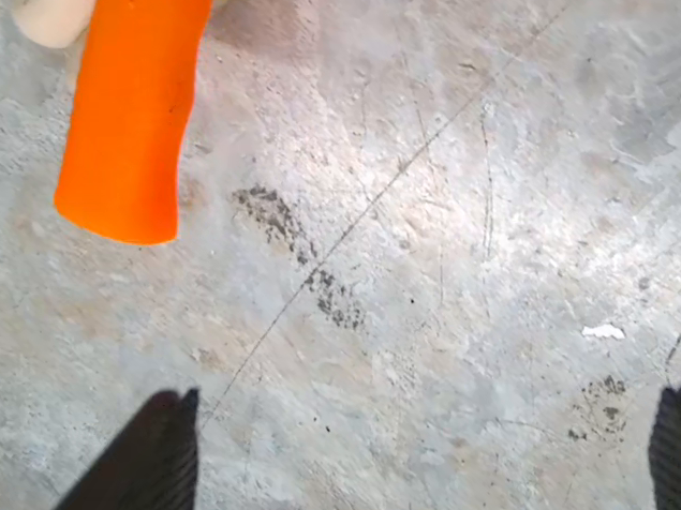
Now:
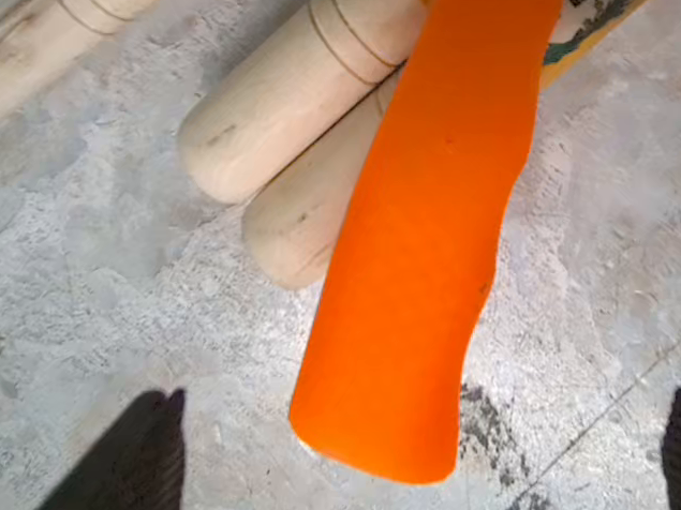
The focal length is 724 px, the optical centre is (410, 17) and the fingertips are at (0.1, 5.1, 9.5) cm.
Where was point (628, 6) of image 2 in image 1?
out of view
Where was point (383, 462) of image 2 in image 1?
[114, 228]
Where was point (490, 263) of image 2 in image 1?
[190, 90]
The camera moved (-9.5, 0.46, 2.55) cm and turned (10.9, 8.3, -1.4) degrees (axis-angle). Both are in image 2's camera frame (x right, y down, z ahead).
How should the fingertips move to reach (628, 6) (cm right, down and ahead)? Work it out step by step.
Match in image 1: out of view, so can't triangulate
Estimated depth ≈ 14.9 cm
Right of the camera = (x - centre x) * depth / focal length = (628 - 410) * 14.9 / 724 = 4.5 cm
Down from the camera = (y - centre y) * depth / focal length = (6 - 17) * 14.9 / 724 = -0.2 cm
From the fingertips = (right, down, depth) - fingertips = (4.5, -0.2, 14.9) - (0.1, 5.1, 9.5) = (4.4, -5.3, 5.4) cm
Between the fingers? no
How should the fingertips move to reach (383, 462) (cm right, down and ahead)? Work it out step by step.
Match in image 1: (114, 228)
Lens distortion: small
With the camera's turn undone = (114, 228) rotated by (-10.9, -8.3, 1.4) degrees = (-57, 403)
Parallax in x = -57 - 383 = -440 px
Pixels from centre = -57 - 410 = -467 px
Depth = (focal length * move right - pixels from centre * move ahead) / parallax = (724 * (-9.5) - (-467) * 2.55) / (-440) = (-6878 - (-1190.85)) / (-440) = -5687.15 / (-440) = 12.9 cm
Right of the camera ≈ -0.5 cm
Down from the camera ≈ 7.4 cm
From the fingertips = (right, down, depth) - fingertips = (-0.5, 7.4, 12.9) - (0.1, 5.1, 9.5) = (-0.6, 2.3, 3.4) cm
Between the fingers? no
